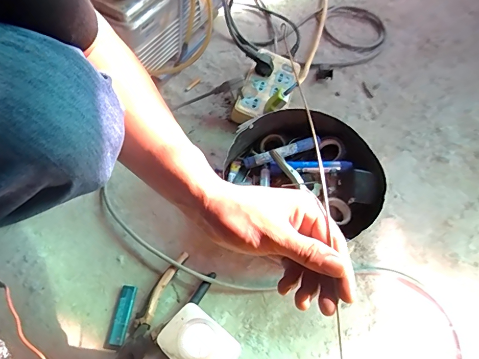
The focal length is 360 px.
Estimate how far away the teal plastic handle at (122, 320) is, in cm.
51.5
